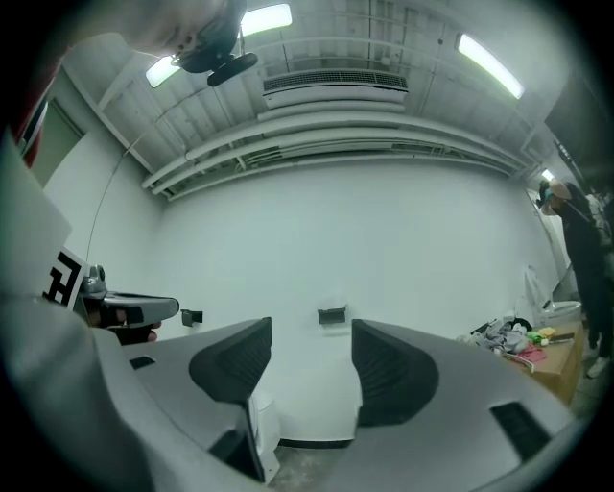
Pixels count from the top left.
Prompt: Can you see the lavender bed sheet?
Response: no

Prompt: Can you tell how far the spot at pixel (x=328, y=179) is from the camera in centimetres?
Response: 147 cm

